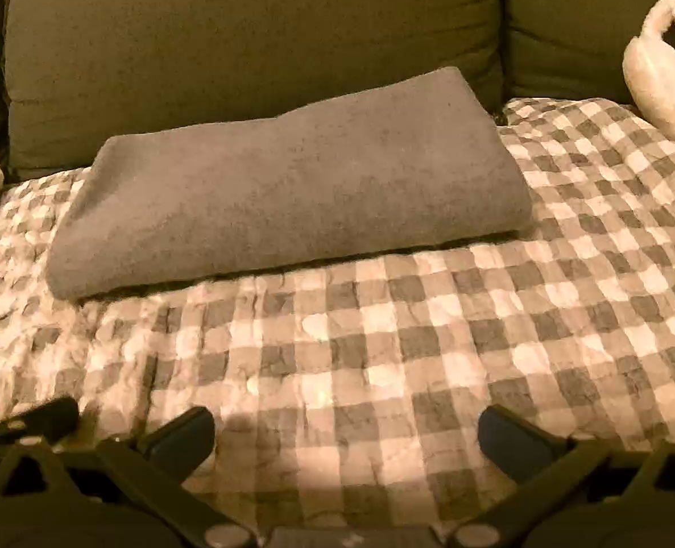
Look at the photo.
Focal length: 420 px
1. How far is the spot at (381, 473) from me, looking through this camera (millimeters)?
143 millimeters
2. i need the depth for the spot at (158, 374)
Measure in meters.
0.193 meters
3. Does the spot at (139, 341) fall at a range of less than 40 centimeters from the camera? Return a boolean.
True
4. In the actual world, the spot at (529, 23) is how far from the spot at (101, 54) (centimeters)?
40.3 centimeters
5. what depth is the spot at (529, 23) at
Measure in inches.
12.8 inches
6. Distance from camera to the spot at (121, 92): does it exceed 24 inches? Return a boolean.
False
